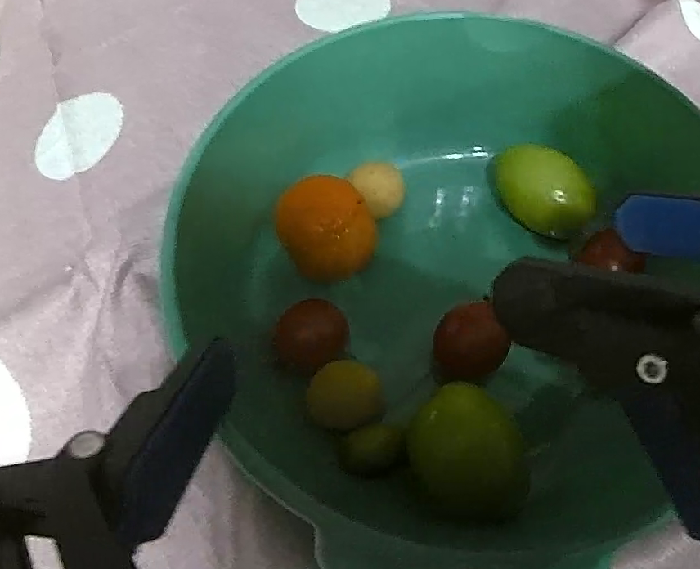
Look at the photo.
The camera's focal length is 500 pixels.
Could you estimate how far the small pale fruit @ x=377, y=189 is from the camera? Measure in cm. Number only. 21.5
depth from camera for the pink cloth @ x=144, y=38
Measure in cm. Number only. 31.1
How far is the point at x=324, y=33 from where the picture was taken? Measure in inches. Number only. 11.9
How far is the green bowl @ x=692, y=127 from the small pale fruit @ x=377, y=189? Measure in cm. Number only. 13.7
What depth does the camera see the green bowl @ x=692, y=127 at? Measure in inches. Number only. 6.2
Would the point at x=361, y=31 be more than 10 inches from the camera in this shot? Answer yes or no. No.
